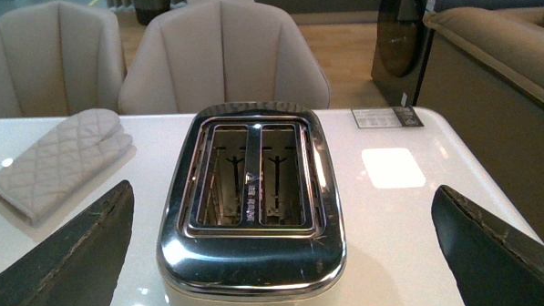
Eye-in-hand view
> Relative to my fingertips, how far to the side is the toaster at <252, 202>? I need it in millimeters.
Something like 8 mm left.
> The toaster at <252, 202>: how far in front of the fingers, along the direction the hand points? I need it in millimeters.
156 mm.
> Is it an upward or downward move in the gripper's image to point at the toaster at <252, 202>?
That's a move down.
